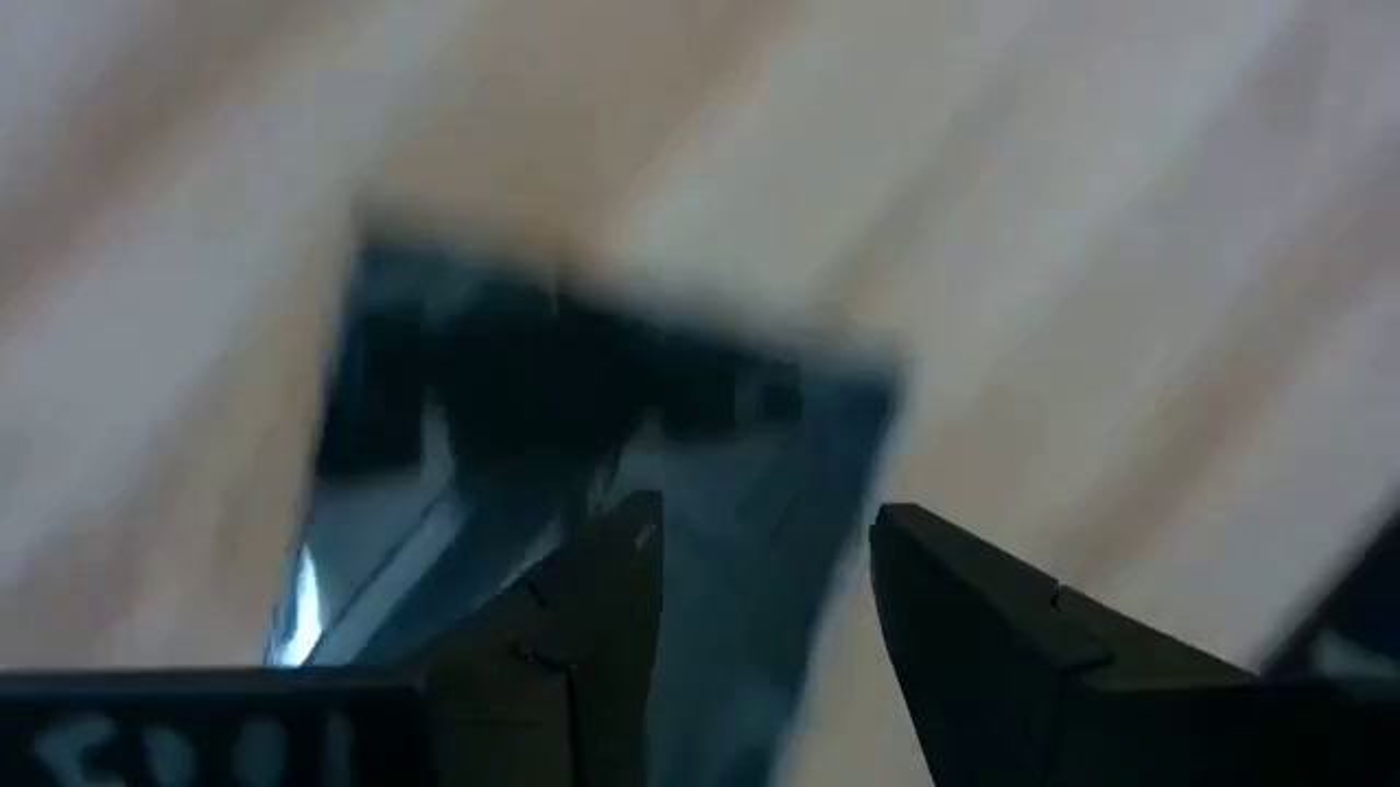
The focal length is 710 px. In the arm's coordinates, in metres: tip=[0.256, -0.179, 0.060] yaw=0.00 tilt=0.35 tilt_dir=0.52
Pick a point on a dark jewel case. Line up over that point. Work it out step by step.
Dark jewel case: pixel (591, 473)
Spot straight below the gripper: (672, 440)
Gap right in the picture ~ -0.019 m
Gap up in the picture ~ -0.006 m
Picture right, in the arm's axes = (cos(yaw), sin(yaw)) = (cos(0.00), sin(0.00)) = (1.000, 0.000)
Picture up, in the arm's axes = (-sin(yaw), cos(yaw)) = (0.000, 1.000)
Move = gap right * picture right + gap up * picture up = -0.019 * (1.000, 0.000) + (-0.006) * (0.000, 1.000) = (-0.019, -0.006) m
Goal = tip + move = (0.256, -0.179) + (-0.019, -0.006) = (0.237, -0.185) m
Distance to move = sqrt((-0.019)**2 + (-0.006)**2) = 0.01992 m
Already lined up (within 0.02 m)? 0.01992 < 0.02, so yes
